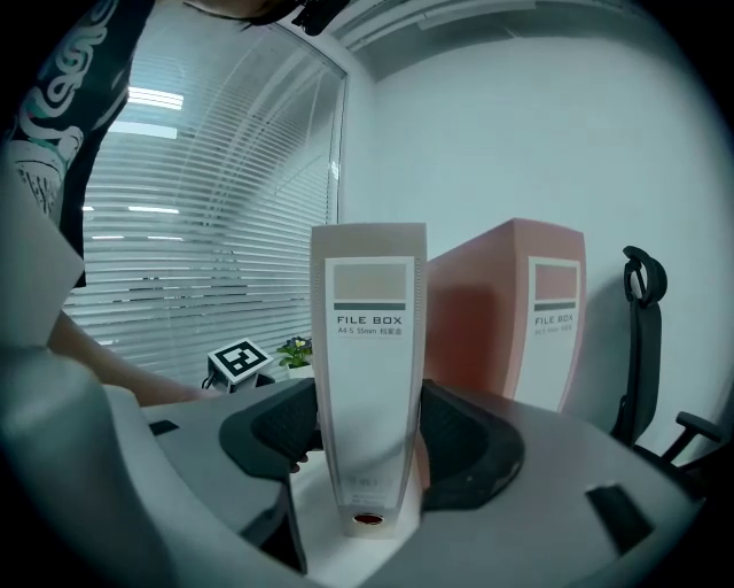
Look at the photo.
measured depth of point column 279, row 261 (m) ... 0.52
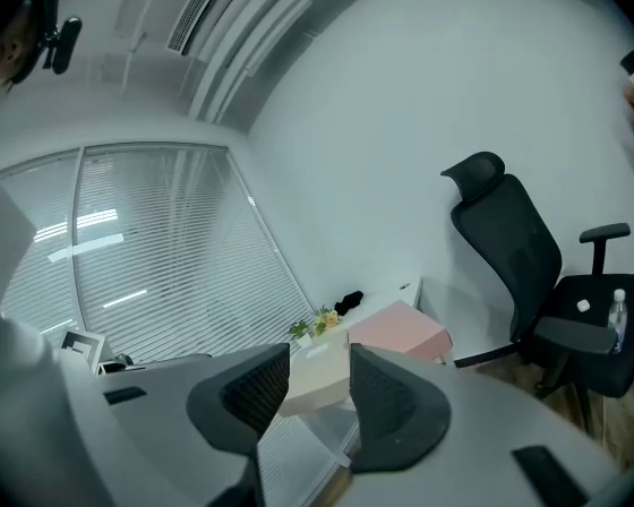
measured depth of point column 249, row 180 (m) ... 1.26
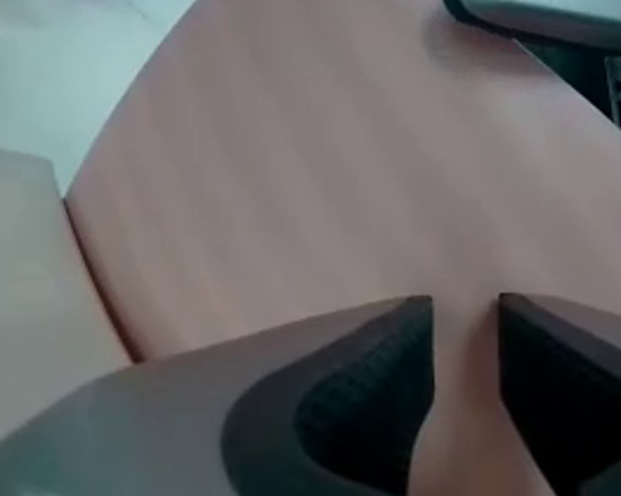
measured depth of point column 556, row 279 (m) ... 0.11
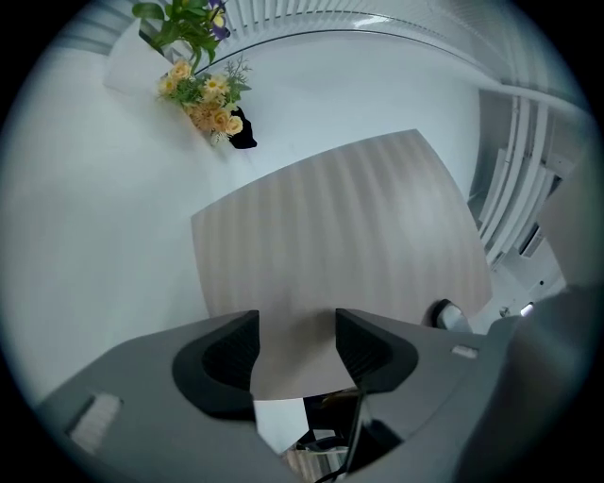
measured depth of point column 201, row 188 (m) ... 0.20
